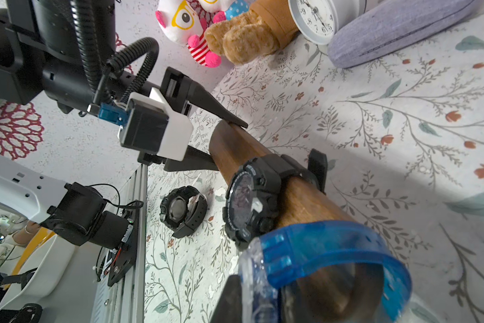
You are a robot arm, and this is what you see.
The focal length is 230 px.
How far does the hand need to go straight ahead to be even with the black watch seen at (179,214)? approximately 9.4 in
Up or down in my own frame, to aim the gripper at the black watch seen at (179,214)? down
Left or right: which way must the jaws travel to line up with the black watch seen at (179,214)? left
